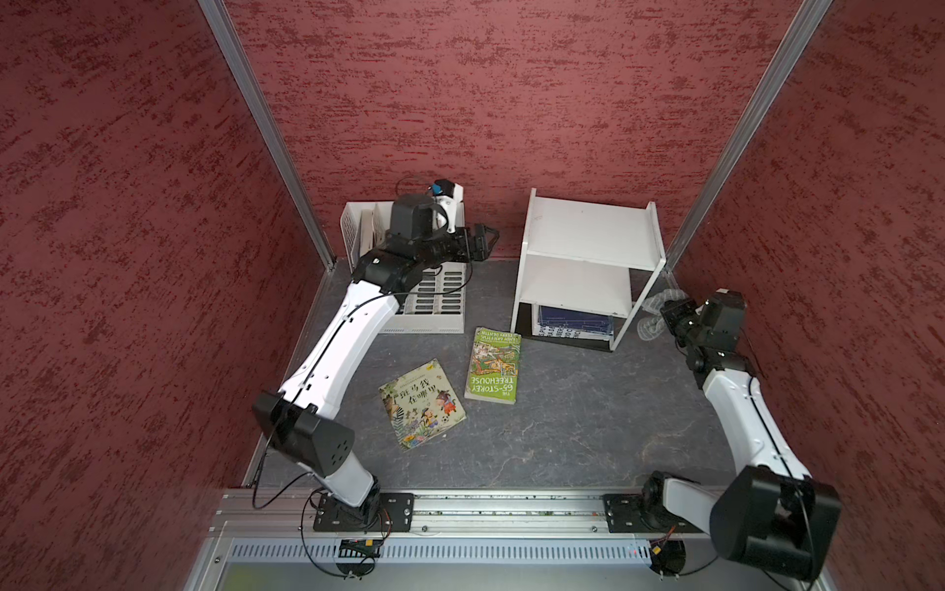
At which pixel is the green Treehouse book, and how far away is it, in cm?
(493, 373), 93.4 cm
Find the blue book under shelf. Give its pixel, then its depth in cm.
(554, 321), 97.6 cm
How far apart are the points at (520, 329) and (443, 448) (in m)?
0.385
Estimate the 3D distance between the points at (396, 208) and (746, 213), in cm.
89.9
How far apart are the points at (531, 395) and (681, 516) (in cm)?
40.4
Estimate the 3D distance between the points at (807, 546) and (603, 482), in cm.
43.3
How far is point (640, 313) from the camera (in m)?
0.848
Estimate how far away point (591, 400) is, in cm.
92.2
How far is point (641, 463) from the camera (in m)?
0.829
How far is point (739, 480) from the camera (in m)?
0.433
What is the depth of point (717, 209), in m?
1.033
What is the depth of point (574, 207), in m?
0.886
